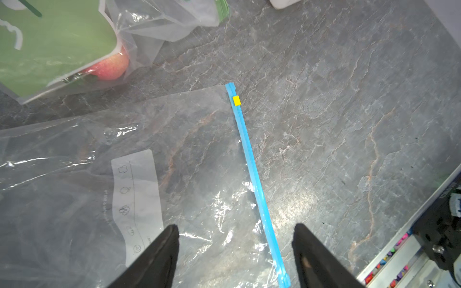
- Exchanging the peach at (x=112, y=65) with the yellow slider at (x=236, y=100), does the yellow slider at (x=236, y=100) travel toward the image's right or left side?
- Left.
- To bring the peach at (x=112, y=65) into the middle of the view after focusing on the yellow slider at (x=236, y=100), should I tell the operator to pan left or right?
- Left.
